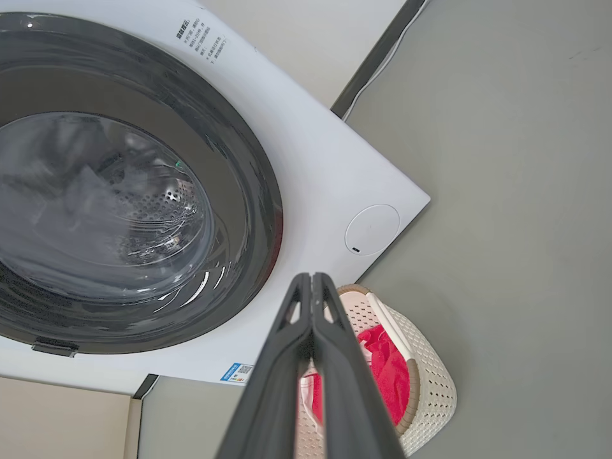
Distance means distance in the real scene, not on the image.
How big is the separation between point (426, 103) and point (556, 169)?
33.4 centimetres

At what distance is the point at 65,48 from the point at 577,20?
62.8 centimetres

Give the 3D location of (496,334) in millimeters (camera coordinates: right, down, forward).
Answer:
(232, 128, 367)

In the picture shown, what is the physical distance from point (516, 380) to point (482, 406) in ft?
0.17

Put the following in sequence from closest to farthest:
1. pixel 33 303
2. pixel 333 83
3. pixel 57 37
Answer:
pixel 57 37
pixel 33 303
pixel 333 83

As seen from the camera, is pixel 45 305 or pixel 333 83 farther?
pixel 333 83

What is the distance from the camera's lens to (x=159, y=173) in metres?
0.44

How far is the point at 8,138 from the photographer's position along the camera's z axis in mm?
340

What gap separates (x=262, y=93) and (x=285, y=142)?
0.07 meters

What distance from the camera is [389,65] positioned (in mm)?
855

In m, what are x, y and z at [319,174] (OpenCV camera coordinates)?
(0.019, -0.078, 0.457)

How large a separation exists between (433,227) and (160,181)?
0.42 meters

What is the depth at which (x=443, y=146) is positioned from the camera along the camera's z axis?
0.57 metres

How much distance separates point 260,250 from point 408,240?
26.2 centimetres

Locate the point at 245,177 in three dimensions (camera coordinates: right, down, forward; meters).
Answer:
(-0.078, -0.066, 0.412)

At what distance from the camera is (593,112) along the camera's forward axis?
14.41 inches

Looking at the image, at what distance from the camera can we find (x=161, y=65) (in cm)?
33.4

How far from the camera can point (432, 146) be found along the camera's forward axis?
23.19 inches

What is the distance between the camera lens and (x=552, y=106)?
417mm

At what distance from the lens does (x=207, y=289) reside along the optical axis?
49.4 cm

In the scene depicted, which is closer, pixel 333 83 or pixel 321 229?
pixel 321 229

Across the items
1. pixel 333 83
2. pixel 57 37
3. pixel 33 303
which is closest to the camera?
pixel 57 37

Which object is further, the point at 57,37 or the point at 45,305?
the point at 45,305
